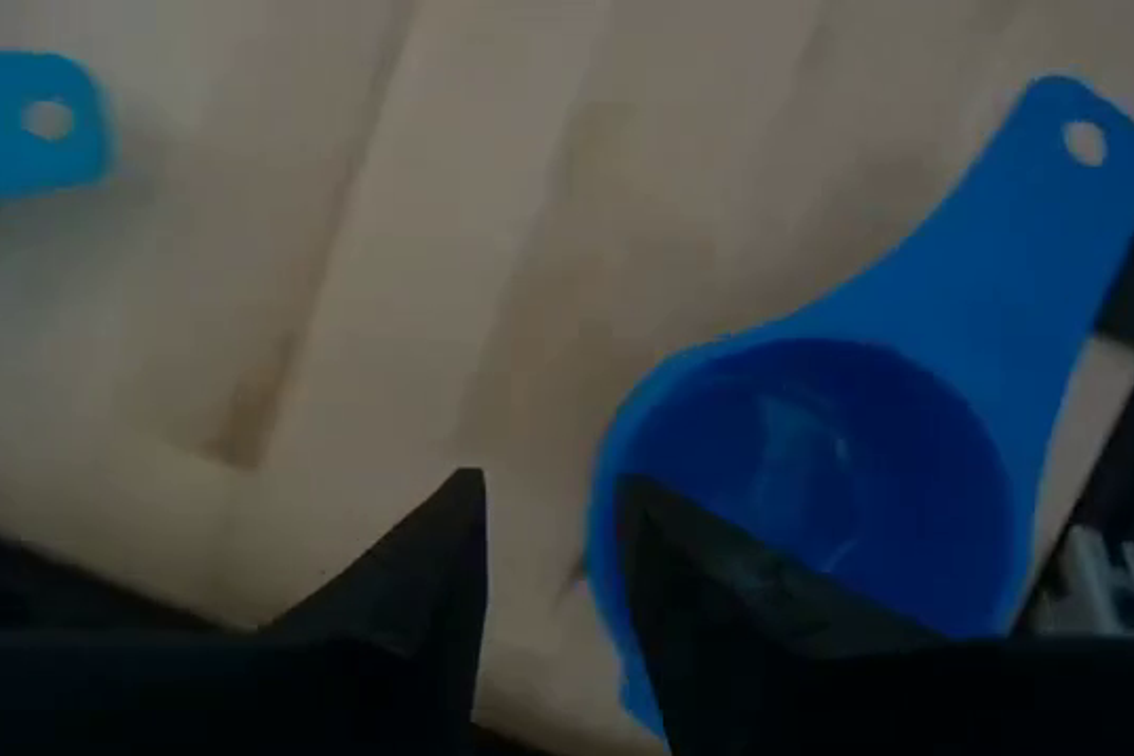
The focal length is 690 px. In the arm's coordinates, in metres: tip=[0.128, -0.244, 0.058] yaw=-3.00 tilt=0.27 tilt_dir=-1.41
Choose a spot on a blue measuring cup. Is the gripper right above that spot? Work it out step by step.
Blue measuring cup: at (843, 425)
Where the gripper would land: (539, 439)
Error right in the image ≈ 0.067 m
Error up in the image ≈ 0.007 m
Image right, in the arm's axes = (cos(yaw), sin(yaw)) = (cos(-3.00), sin(-3.00)) = (-0.990, -0.141)
Image up, in the arm's axes = (-sin(yaw), cos(yaw)) = (0.141, -0.990)
Move = error right · image right + error up · image up = 0.067 · (-0.990, -0.141) + 0.007 · (0.141, -0.990) = (-0.065, -0.016) m
Target = tip + move = (0.128, -0.244) + (-0.065, -0.016) = (0.063, -0.260) m
Length of the move = √((-0.065)² + (-0.016)²) = 0.067 m
Lined up (within 0.02 m)? 0.067 ≥ 0.02, so no
